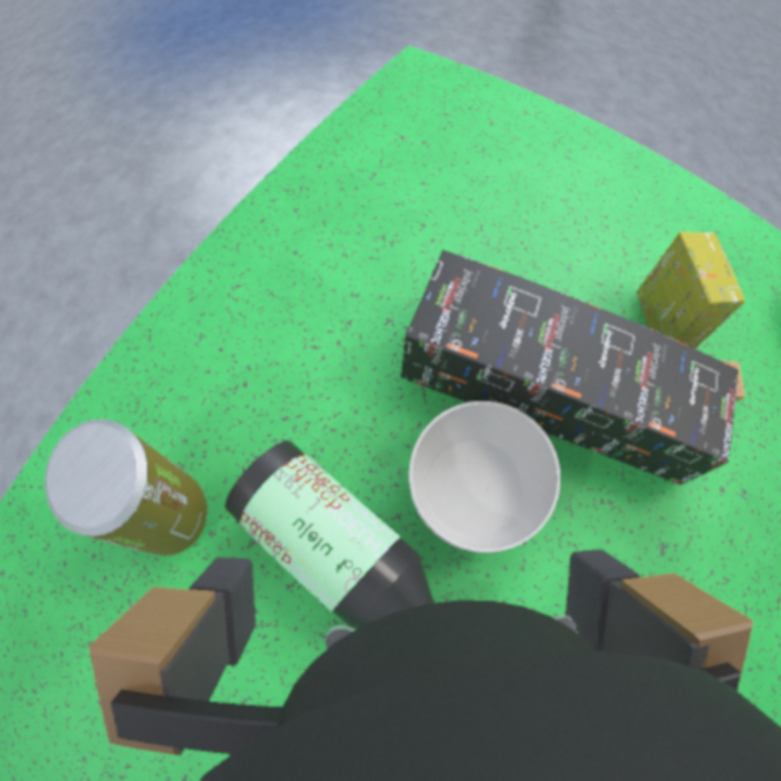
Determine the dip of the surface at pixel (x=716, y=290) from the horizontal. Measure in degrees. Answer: 1°.
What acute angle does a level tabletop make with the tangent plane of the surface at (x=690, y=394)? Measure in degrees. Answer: 0°.
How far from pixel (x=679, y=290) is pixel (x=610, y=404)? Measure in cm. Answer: 13.0 cm.
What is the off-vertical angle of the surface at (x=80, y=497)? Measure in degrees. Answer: 90°.
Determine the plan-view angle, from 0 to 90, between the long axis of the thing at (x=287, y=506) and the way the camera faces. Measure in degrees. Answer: 53°.
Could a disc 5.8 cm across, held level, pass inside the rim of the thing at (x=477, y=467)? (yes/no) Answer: Yes.
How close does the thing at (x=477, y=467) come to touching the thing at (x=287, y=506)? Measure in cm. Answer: 1.6 cm.
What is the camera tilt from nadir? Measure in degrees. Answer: 22°.
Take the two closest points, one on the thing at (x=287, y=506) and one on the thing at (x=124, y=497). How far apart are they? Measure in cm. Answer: 2.2 cm.
